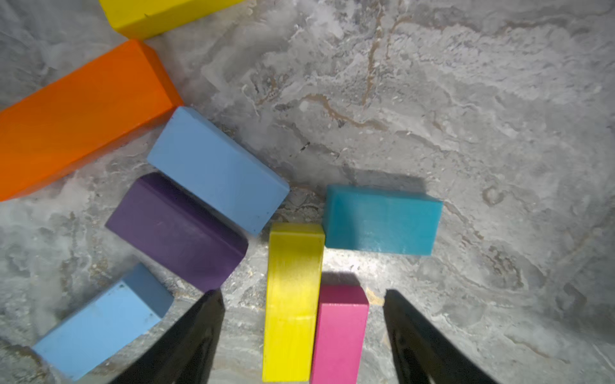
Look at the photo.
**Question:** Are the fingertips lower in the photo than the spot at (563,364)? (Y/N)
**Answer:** N

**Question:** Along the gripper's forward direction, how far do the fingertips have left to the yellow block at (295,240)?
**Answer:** approximately 21 millimeters

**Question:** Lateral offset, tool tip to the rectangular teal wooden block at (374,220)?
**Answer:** right 37 millimeters

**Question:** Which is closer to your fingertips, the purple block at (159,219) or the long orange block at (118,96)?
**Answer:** the purple block

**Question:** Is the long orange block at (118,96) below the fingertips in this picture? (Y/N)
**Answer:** N

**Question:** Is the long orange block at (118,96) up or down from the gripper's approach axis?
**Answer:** up

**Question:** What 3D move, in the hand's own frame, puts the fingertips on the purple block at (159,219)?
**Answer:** left 67 millimeters, up 29 millimeters, forward 19 millimeters

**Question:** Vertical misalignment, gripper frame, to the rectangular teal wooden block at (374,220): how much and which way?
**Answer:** up 22 millimeters

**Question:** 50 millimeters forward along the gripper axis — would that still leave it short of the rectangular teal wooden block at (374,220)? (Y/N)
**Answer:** N

